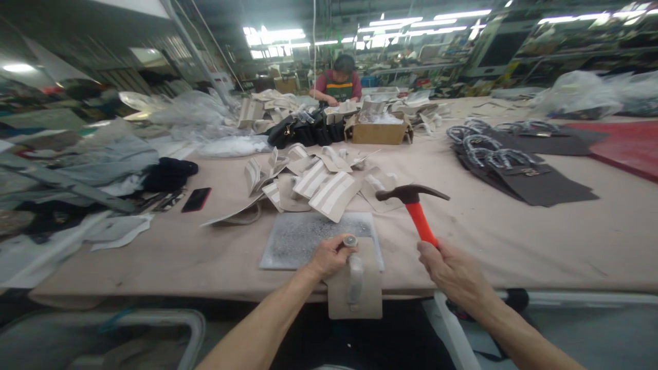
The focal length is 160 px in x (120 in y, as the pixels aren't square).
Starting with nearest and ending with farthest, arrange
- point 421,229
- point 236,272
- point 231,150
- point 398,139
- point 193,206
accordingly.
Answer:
point 421,229, point 236,272, point 193,206, point 398,139, point 231,150

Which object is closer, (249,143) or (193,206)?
(193,206)

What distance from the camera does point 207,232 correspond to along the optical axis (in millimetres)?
516

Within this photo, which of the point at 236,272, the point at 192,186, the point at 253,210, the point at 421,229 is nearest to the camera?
the point at 421,229

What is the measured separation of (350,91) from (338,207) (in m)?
1.73

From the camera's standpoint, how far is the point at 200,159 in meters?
0.91

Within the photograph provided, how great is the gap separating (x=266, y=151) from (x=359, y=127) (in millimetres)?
525

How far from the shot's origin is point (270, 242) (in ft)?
1.48

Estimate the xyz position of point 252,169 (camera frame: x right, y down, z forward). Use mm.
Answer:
(-307, -91, 720)

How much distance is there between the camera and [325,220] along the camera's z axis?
19.36 inches

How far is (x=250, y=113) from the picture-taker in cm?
108.4

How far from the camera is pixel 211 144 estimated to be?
98.9 cm

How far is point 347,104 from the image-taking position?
108.3 cm

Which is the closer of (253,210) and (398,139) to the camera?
(253,210)

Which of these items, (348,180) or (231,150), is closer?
(348,180)

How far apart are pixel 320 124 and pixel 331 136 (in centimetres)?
11.3

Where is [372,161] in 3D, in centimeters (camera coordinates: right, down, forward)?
(23.6, -14.6, 75.8)

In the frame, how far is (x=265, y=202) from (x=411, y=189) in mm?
482

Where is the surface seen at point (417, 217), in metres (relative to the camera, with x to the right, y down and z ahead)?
(0.160, 0.071, 0.273)

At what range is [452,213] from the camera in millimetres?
504

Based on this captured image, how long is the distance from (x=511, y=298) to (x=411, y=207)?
41.3cm

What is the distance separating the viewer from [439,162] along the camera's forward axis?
73.4 centimetres

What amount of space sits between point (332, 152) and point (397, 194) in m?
0.46
